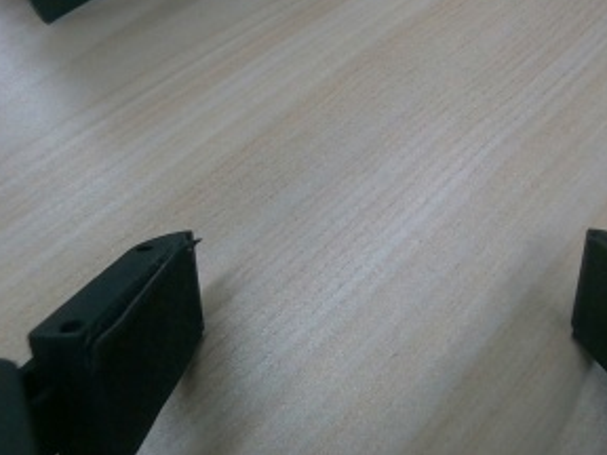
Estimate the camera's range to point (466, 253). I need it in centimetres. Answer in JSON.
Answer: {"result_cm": 10.9}
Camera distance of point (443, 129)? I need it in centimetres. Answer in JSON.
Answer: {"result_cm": 12.7}
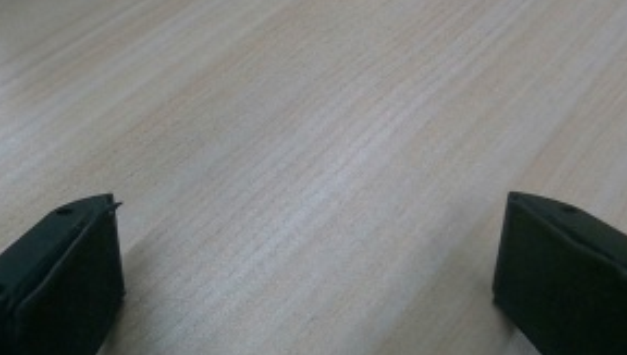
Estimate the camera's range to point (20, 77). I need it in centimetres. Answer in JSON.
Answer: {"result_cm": 12.6}
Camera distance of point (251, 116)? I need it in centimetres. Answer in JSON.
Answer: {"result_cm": 12.6}
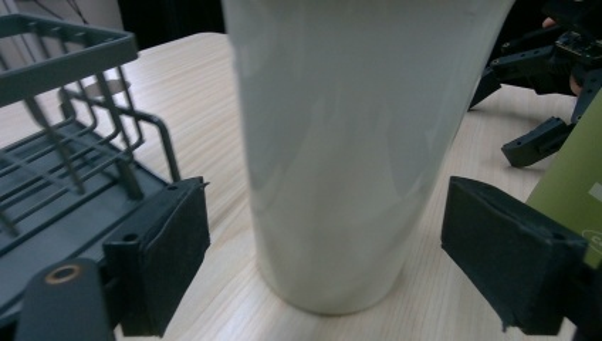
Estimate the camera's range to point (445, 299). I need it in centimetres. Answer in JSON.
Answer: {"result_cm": 15.2}
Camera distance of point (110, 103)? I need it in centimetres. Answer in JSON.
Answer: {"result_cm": 14.9}
